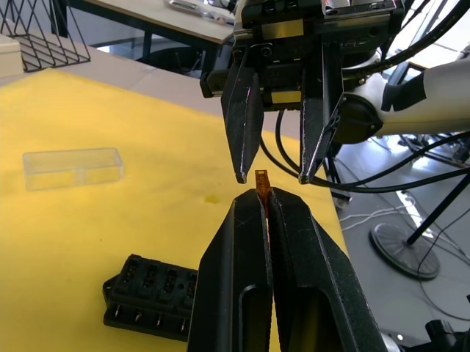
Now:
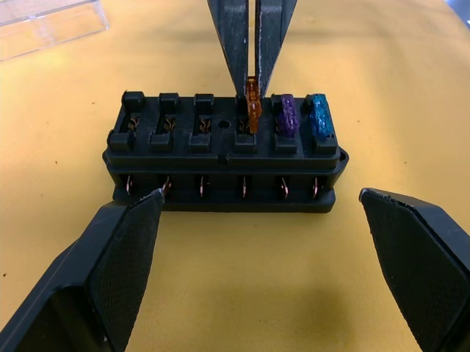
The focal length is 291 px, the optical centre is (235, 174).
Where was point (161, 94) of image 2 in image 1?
[151, 259]
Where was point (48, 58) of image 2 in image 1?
[76, 194]
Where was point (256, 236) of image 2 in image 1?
out of view
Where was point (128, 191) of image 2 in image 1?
[116, 314]
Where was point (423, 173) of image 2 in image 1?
hidden
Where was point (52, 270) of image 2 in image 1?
on the gripper
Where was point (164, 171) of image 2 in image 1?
[140, 307]
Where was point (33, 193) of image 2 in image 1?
[50, 300]
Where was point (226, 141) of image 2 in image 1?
[180, 297]
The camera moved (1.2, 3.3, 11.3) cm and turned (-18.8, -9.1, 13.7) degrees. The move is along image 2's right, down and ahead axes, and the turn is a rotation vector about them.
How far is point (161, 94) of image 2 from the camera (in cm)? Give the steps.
Same point in image 1: (151, 259)
Lens distortion: small
With the camera's turn undone = (151, 259) rotated by (18.8, 9.1, -13.7) degrees = (212, 172)
Disparity in y = 172 - 94 = 78 px
Pixels from centre = 172 - 174 = -2 px
Depth = (focal length × move down - pixels from centre × move ahead) / disparity = (291 × 3.3 - (-2) × 11.3) / 78 = (960.3 - (-22.6)) / 78 = 982.9 / 78 = 12.6 cm
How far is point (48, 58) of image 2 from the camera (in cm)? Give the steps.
Same point in image 1: (76, 194)
Lens distortion: small
With the camera's turn undone = (76, 194) rotated by (18.8, 9.1, -13.7) degrees = (128, 130)
Disparity in x = 128 - 48 = 80 px
Pixels from centre = 128 - 235 = -107 px
Depth = (focal length × move right - pixels from centre × move ahead) / disparity = (291 × 1.2 - (-107) × 11.3) / 80 = (349.2 - (-1209.1)) / 80 = 1558.3 / 80 = 19.5 cm
